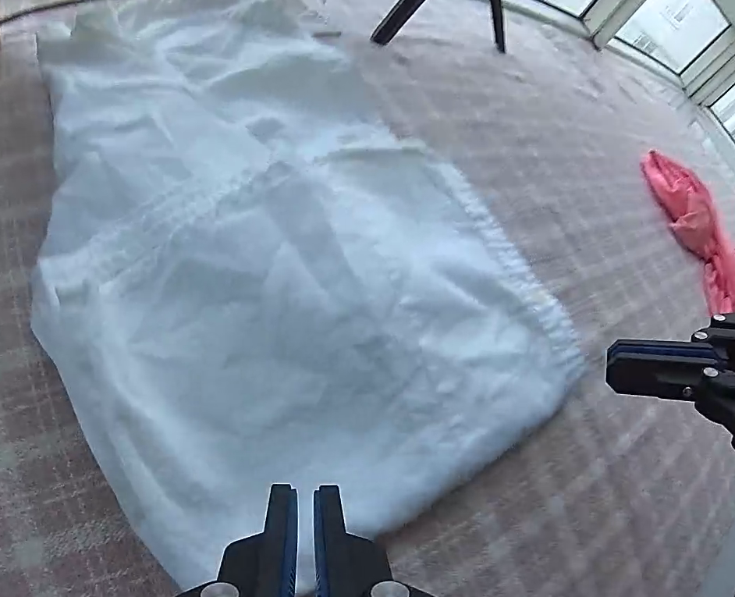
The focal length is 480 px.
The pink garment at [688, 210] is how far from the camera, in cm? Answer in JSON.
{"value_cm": 53.4}
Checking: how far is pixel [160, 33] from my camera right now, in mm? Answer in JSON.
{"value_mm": 308}
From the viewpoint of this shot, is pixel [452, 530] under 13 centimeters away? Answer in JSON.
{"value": false}
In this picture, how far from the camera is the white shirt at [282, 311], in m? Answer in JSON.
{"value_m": 0.202}
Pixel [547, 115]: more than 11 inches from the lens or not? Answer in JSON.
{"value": true}
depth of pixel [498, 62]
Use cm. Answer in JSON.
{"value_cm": 53.0}
